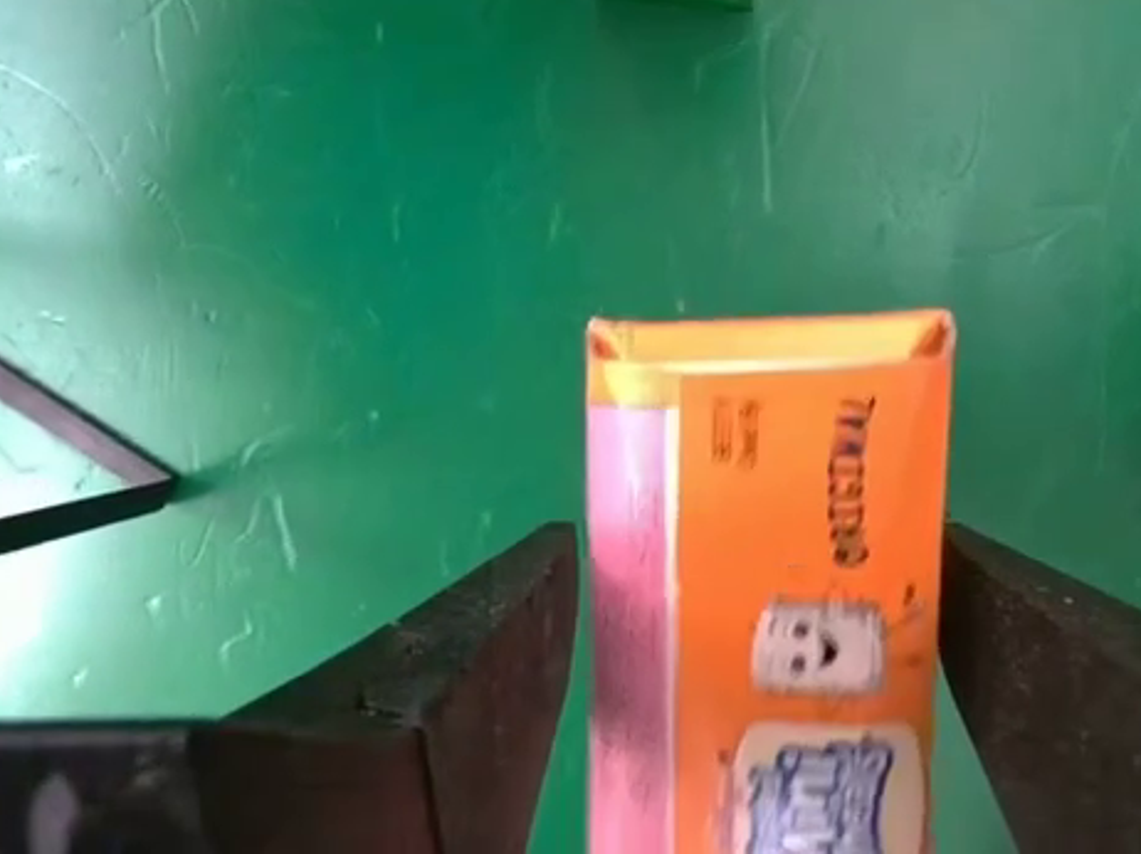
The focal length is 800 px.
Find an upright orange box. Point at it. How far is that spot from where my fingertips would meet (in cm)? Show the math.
Where the fingertips would meet: at (755, 557), depth ≈ 11.0 cm
Upright orange box: at (786, 586), depth ≈ 8.7 cm
Ahead = object depth - fingertip depth = 8.7 - 11.0 = -2.3 cm
Right of the fingertips ≈ 0.1 cm
Down from the fingertips ≈ -0.1 cm
Straight-line distance = √(ahead² + right² + down²) = √((-2.3)² + 0.1² + (-0.1)²) = 2.3 cm
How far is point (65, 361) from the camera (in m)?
0.237
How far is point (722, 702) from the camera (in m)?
0.088
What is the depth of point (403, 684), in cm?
6.3
